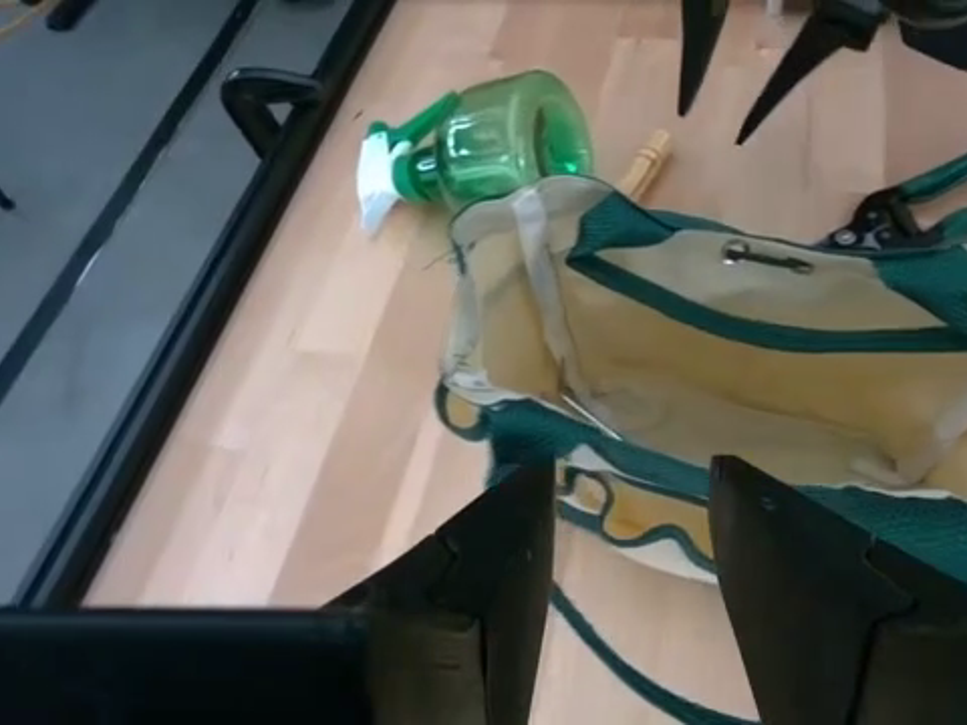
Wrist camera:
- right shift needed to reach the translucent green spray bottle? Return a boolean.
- False
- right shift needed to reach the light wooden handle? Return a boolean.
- True
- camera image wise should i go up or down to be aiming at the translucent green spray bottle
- Up
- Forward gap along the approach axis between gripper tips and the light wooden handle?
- 0.332 metres
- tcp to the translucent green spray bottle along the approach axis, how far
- 0.262 metres
